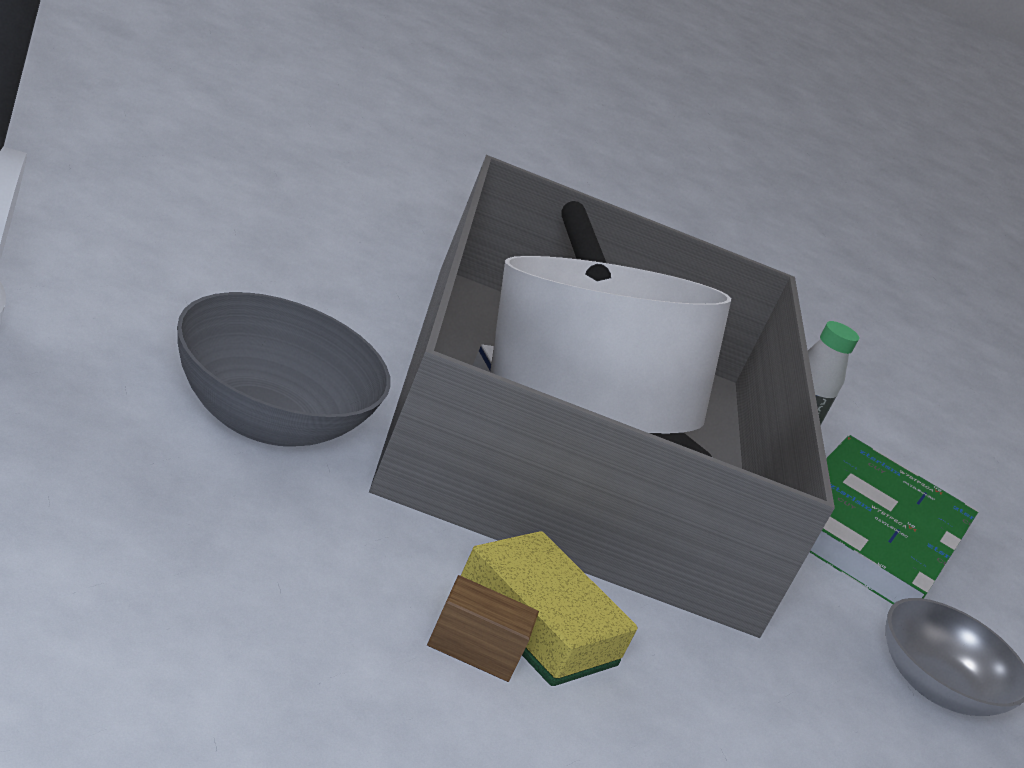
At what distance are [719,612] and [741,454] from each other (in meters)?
0.26

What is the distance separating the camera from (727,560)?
1133mm

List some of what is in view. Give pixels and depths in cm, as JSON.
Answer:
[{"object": "book", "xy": [888, 523], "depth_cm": 133.5}, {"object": "pot", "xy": [610, 334], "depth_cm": 112.1}]

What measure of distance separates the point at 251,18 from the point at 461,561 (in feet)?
3.22

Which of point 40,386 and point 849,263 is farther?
point 849,263

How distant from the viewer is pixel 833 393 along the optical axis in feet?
4.47

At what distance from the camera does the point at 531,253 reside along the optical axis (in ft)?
4.81

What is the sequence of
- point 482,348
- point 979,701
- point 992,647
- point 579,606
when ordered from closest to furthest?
point 579,606 < point 979,701 < point 992,647 < point 482,348

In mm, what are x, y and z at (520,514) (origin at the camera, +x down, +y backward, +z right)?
(91, -1130, 6)

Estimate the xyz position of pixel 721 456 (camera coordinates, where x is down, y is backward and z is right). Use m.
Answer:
(0.062, -1.371, 0.178)

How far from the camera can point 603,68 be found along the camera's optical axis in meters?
2.23

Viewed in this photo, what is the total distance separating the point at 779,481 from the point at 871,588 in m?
0.12

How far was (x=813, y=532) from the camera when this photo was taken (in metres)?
1.12

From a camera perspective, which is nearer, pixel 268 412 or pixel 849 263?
pixel 268 412

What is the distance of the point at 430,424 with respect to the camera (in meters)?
1.10

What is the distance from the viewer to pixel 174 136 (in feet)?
4.98

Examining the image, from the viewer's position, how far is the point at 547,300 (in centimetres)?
113.4

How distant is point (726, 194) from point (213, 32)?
0.64 metres
